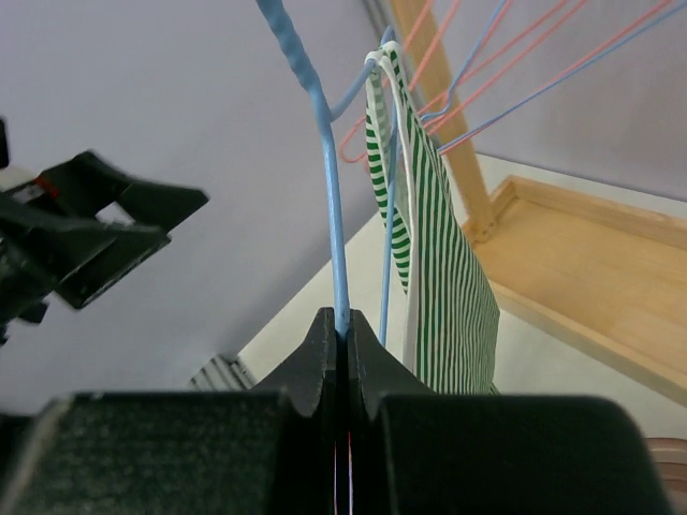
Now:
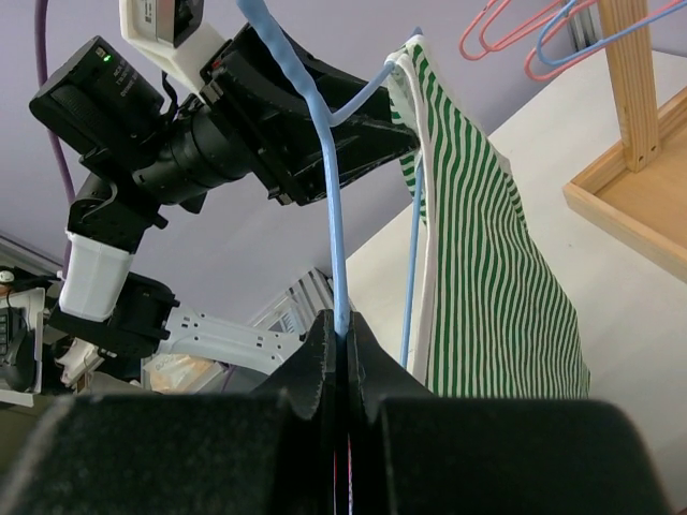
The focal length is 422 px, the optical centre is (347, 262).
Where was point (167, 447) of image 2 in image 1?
on the gripper
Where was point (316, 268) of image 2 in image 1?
[219, 355]
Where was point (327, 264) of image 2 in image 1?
[232, 349]
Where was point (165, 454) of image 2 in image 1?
on the gripper
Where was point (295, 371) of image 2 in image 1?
on the gripper
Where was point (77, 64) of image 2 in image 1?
moved
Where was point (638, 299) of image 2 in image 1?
[501, 342]
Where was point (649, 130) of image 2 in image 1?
[486, 210]
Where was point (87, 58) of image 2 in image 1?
moved
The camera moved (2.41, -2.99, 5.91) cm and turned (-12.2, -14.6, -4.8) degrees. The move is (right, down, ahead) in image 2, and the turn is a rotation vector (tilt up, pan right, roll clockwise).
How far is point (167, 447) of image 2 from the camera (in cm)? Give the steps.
Match in image 1: it moves with the camera, so can't triangulate
Depth by eye ~ 3.2 cm
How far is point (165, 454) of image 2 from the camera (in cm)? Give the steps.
Match in image 1: it moves with the camera, so can't triangulate
Depth by eye ~ 3.1 cm
